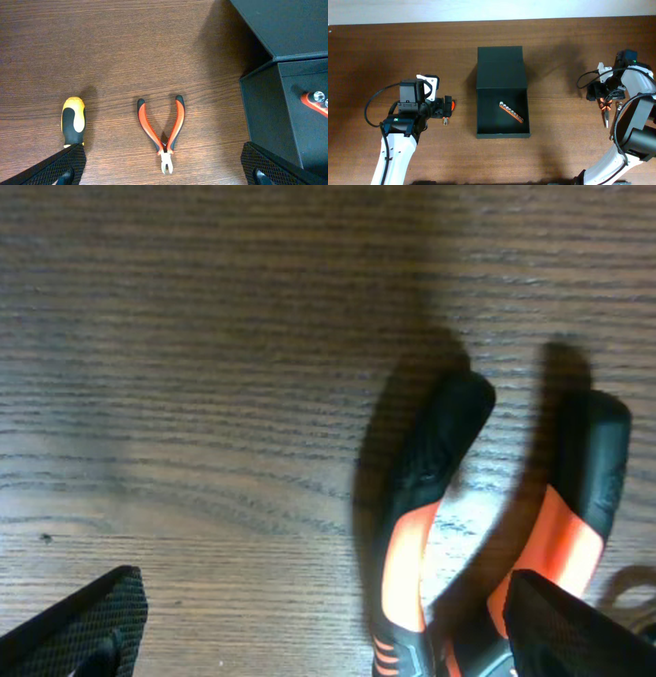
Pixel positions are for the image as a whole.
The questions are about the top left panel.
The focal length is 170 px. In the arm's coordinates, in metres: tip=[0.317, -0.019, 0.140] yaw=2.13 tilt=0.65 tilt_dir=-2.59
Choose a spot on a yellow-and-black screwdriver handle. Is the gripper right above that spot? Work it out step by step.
Yellow-and-black screwdriver handle: at (72, 119)
Where the gripper would land: (163, 136)
Offset right in the image ≈ -0.116 m
Offset up in the image ≈ 0.021 m
Image right, in the arm's axes = (cos(yaw), sin(yaw)) = (cos(2.13), sin(2.13)) = (-0.531, 0.848)
Image up, in the arm's axes = (-sin(yaw), cos(yaw)) = (-0.848, -0.531)
Move = offset right × image right + offset up × image up = -0.116 × (-0.531, 0.848) + 0.021 × (-0.848, -0.531) = (0.044, -0.110) m
Target = tip + move = (0.317, -0.019) + (0.044, -0.110) = (0.361, -0.129) m
Distance to move = √(0.044² + (-0.110)²) = 0.118 m
Lined up (within 0.02 m)? 0.118 ≥ 0.02, so no
